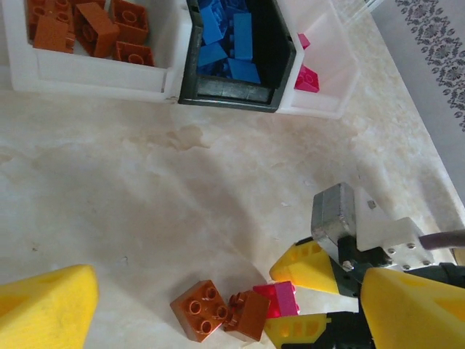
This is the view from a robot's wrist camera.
A curtain is lowered over the photo from its top edge. Which of the small orange-brown four-stud plastic brick seen at 199,309 or the blue brick seen at 243,51 gets covered first?
A) the small orange-brown four-stud plastic brick
B) the blue brick
Answer: B)
In a camera frame with z pointing forward, is the z-offset from the small orange-brown four-stud plastic brick seen at 199,309 to the blue brick seen at 243,51 positive or negative?
A) negative
B) positive
Answer: B)
If depth is the z coordinate along the optical axis, pointing away from the lens, is the depth of the blue brick seen at 243,51 lower than that of the small orange-brown four-stud plastic brick seen at 199,309?
A) yes
B) no
Answer: B)
